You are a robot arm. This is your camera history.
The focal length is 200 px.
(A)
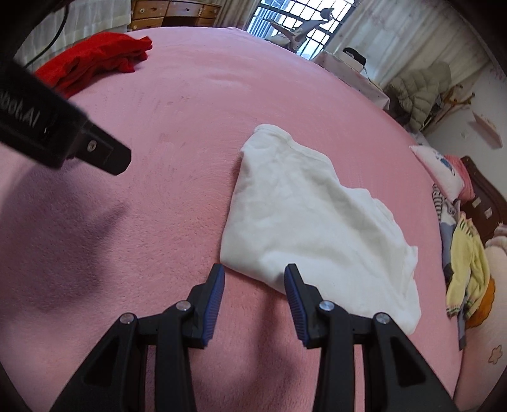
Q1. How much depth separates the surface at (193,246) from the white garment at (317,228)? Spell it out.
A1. four centimetres

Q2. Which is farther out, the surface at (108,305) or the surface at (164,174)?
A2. the surface at (164,174)

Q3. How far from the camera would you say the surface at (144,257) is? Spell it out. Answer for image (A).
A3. twelve centimetres

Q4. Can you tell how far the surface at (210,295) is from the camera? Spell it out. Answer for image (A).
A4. nine centimetres

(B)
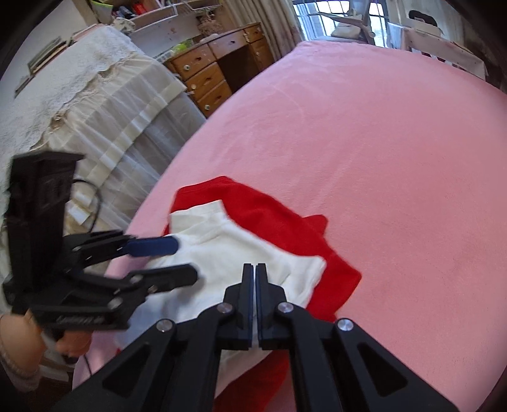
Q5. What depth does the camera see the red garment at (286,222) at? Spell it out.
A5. eighteen centimetres

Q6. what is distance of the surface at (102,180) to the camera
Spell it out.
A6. sixty-one centimetres

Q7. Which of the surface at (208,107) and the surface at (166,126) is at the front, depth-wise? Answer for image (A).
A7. the surface at (166,126)

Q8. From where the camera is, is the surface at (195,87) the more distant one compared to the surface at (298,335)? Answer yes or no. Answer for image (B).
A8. yes

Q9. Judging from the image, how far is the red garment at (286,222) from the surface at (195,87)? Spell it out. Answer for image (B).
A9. one hundred twenty-five centimetres

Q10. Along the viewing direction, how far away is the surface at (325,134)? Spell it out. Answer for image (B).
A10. twenty-five centimetres

